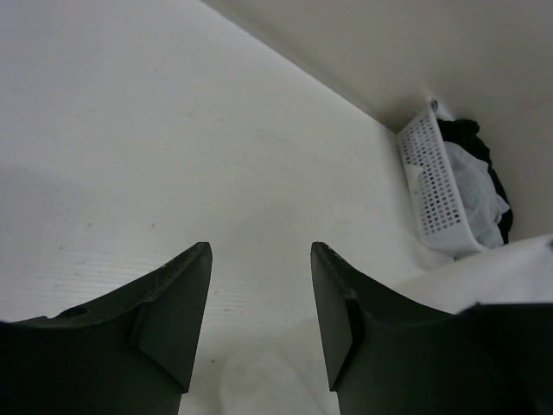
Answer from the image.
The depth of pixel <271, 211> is 428 millimetres.
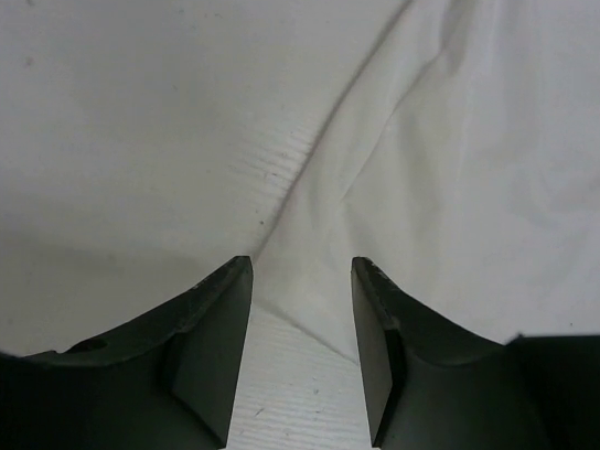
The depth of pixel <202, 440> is 97 millimetres.
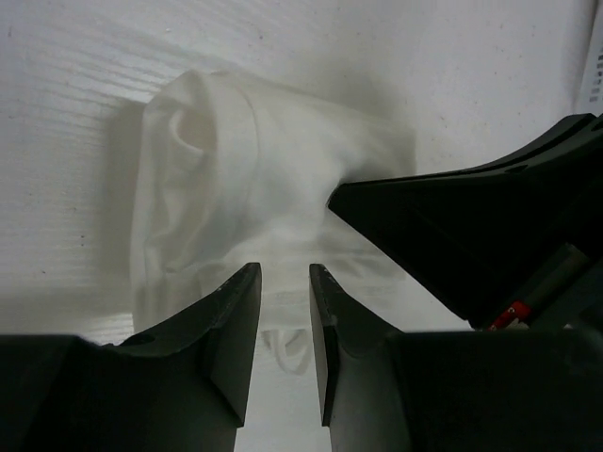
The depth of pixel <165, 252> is 147 millimetres.
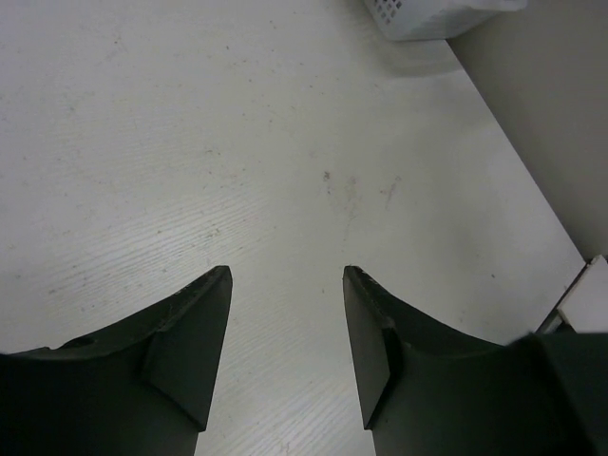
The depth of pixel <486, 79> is 616 millimetres.
